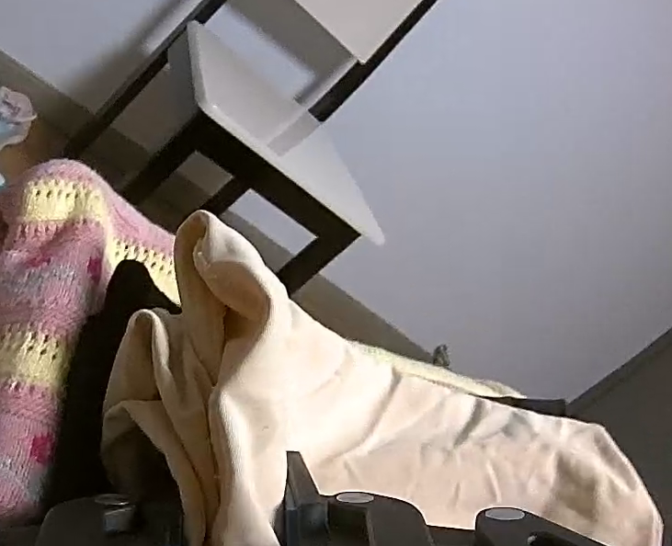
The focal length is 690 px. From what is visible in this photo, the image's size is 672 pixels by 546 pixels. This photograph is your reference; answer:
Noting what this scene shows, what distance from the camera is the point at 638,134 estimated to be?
5.788 feet

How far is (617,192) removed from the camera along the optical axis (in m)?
1.874

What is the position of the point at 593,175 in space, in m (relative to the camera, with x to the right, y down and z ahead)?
(0.740, -0.277, 1.812)

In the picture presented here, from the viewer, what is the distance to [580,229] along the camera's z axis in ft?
6.330

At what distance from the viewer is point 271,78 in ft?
4.498

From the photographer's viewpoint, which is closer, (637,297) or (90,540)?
(90,540)

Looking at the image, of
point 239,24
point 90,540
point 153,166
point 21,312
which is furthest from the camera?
point 239,24

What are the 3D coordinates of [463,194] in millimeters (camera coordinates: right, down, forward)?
(338, -204, 1743)

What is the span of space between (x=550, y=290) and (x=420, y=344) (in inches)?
17.73

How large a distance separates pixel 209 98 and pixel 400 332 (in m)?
1.222

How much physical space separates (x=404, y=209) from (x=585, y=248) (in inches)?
25.89

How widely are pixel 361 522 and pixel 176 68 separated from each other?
106.6 cm

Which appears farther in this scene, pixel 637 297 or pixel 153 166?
pixel 637 297

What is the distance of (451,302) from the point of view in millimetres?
1991

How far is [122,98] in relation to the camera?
1.293 meters

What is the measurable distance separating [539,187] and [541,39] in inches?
16.79

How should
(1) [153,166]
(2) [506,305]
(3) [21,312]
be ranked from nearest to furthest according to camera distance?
(3) [21,312]
(1) [153,166]
(2) [506,305]

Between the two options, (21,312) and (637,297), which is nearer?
(21,312)

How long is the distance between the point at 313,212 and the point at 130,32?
1.882 feet

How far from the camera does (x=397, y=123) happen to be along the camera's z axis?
1.556 m

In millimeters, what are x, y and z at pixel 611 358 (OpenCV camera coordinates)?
(1050, 305, 2382)

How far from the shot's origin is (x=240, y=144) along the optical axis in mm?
968

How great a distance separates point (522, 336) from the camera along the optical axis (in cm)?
216.8
